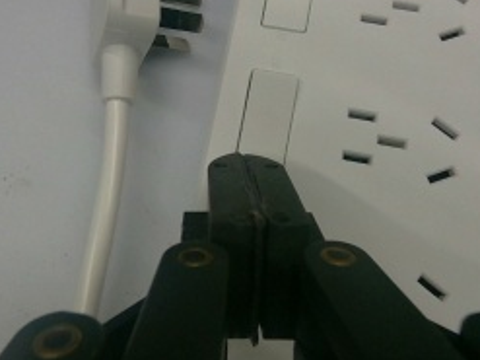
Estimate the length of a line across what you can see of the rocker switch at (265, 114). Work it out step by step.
Actual size: about 1.4 cm
Endpoints: (243, 110), (292, 119)
Size in the image = sqrt((292 - 243)^2 + (119 - 110)^2) = 50 px
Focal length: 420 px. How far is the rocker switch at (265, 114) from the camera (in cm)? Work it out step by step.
Distance from the camera = focal length * actual size / size in the image = 420 * 1.4 / 50 = 11.8 cm
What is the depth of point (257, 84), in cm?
12.3
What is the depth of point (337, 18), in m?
0.127
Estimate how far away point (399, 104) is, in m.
0.120
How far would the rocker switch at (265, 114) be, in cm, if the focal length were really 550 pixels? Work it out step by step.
Distance from the camera = focal length * actual size / size in the image = 550 * 1.4 / 50 = 15.4 cm
